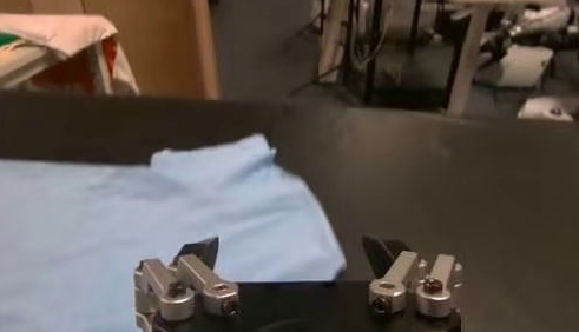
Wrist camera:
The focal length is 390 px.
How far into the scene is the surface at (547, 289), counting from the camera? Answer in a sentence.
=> Relative to the camera, the surface at (547, 289) sits at a depth of 37 cm.
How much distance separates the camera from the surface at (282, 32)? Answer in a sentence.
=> The surface at (282, 32) has a depth from the camera of 380 cm.
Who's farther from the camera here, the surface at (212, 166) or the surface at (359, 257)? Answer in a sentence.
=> Depth comparison of the surface at (212, 166) and the surface at (359, 257): the farther is the surface at (212, 166).
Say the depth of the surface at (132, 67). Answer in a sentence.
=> Measured from the camera, the surface at (132, 67) is 196 cm away.
